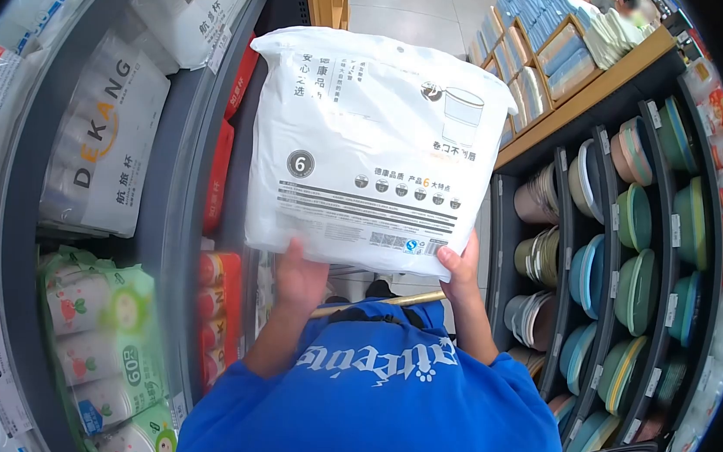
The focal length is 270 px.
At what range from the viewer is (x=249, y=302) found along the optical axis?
24.15 inches

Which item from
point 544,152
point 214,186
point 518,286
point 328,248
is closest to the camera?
point 328,248

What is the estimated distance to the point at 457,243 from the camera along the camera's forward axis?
0.325 m

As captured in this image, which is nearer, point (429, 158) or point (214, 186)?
point (429, 158)

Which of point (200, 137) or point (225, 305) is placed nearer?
point (200, 137)

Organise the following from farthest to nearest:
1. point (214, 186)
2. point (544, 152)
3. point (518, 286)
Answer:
1. point (518, 286)
2. point (544, 152)
3. point (214, 186)

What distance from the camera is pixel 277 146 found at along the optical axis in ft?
0.878

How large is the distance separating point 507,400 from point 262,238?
36.3cm

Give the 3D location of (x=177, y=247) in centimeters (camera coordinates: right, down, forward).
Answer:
(-26.5, 2.9, 32.0)

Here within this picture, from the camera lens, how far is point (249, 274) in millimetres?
612

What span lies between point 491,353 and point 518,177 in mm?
1497

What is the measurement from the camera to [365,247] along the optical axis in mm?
315

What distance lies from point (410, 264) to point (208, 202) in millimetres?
487

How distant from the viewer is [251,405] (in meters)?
0.260

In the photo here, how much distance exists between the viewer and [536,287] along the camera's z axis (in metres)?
1.873

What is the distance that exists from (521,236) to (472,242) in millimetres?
1591

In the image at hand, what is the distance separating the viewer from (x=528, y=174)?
1.439 metres

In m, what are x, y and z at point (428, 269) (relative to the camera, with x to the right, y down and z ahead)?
(0.086, 0.054, 0.334)

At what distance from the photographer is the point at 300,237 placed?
0.997 feet

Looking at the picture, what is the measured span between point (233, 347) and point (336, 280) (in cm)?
119.3

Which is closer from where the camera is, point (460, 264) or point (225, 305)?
point (460, 264)

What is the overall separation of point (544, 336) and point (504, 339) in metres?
0.423

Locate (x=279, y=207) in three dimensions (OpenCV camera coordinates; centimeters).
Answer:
(-9.0, -2.1, 28.5)
